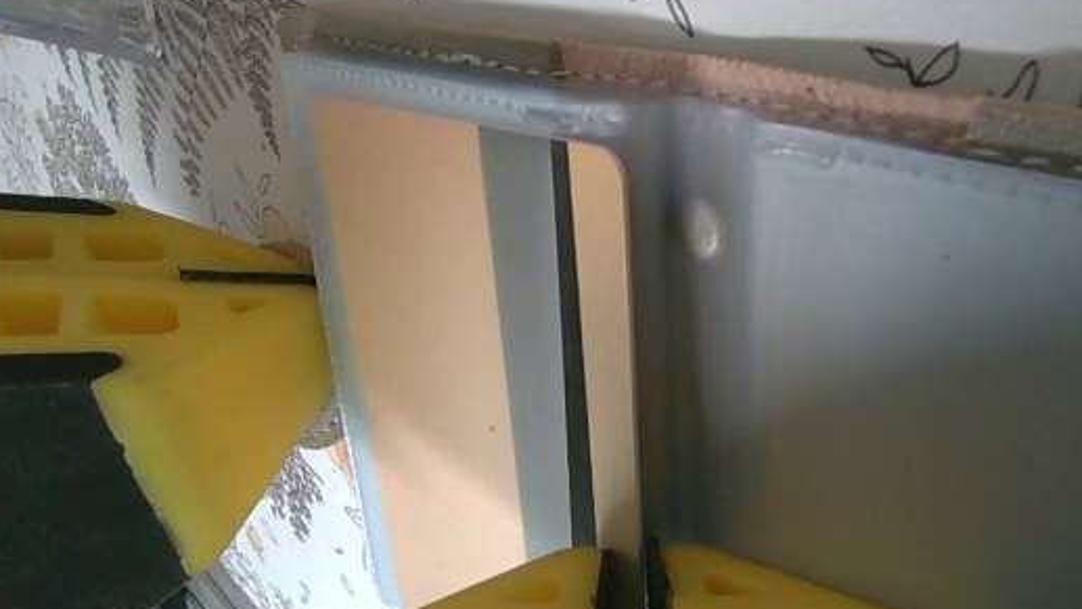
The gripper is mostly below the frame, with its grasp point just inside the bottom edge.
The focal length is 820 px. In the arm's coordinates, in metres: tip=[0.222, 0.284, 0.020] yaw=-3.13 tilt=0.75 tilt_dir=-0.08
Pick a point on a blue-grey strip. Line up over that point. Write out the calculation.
Blue-grey strip: pixel (522, 314)
Spot straight below the gripper: (631, 582)
Error right in the picture ~ -0.016 m
Error up in the picture ~ 0.029 m
Picture right, in the arm's axes = (cos(yaw), sin(yaw)) = (cos(-3.13), sin(-3.13)) = (-1.000, -0.012)
Picture up, in the arm's axes = (-sin(yaw), cos(yaw)) = (0.012, -1.000)
Move = error right * picture right + error up * picture up = -0.016 * (-1.000, -0.012) + 0.029 * (0.012, -1.000) = (0.016, -0.029) m
Goal = tip + move = (0.222, 0.284) + (0.016, -0.029) = (0.238, 0.255) m
Length of the move = sqrt(0.016**2 + (-0.029)**2) = 0.033 m
Already lined up (within 0.02 m)? 0.033 >= 0.02, so no
